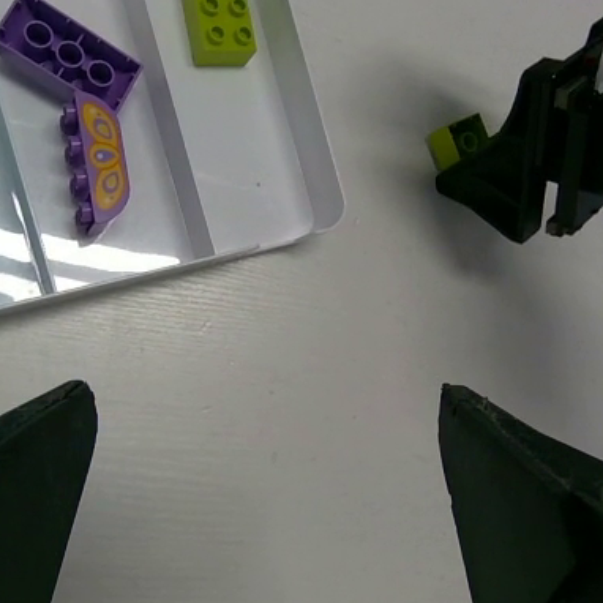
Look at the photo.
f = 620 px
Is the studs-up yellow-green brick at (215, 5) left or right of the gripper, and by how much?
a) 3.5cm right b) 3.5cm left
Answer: b) 3.5cm left
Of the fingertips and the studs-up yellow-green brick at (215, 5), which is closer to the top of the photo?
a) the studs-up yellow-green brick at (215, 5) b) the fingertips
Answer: a) the studs-up yellow-green brick at (215, 5)
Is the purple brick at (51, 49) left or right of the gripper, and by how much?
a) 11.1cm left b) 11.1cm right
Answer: a) 11.1cm left
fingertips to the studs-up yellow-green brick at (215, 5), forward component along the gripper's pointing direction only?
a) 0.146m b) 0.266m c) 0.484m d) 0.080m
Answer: b) 0.266m
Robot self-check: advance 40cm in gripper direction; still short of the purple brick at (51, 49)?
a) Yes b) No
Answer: b) No
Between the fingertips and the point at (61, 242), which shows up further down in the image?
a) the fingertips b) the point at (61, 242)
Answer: a) the fingertips
